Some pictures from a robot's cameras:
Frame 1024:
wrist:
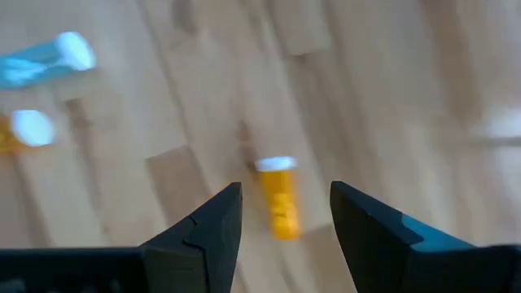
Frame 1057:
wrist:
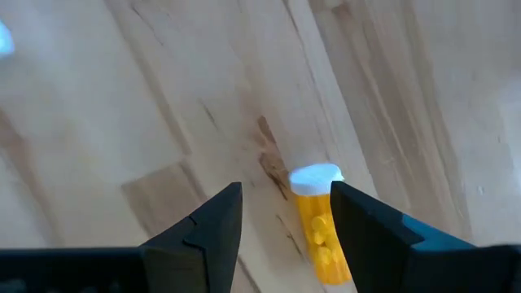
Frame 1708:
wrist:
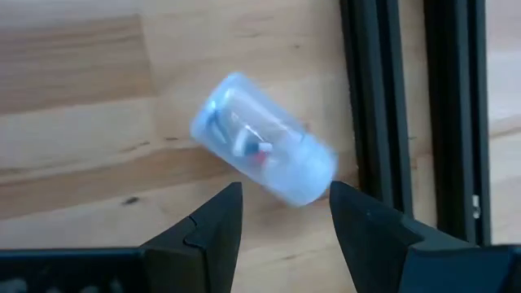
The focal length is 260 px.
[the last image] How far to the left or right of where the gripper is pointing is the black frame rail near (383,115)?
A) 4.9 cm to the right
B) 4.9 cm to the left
A
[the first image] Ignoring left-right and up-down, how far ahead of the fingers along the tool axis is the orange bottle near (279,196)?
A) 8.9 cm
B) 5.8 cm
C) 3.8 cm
A
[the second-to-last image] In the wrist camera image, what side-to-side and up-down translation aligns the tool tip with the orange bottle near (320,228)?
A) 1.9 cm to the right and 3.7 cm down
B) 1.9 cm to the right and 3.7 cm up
A
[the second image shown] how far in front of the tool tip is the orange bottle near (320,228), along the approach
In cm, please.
2.4 cm.
